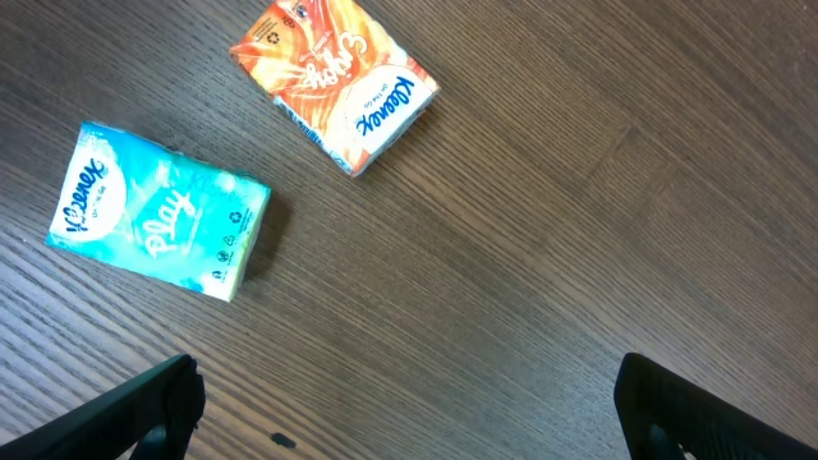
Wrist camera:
Would the orange packet at (x=320, y=55) remain out ahead of the end effector after it moves 3 inches forward? Write 1 for yes and 0 for no.
1
Is the closest approach of the TCP's axis to the orange packet at (x=320, y=55) within 1.3 inches? Write 1 for yes and 0 for no.
0
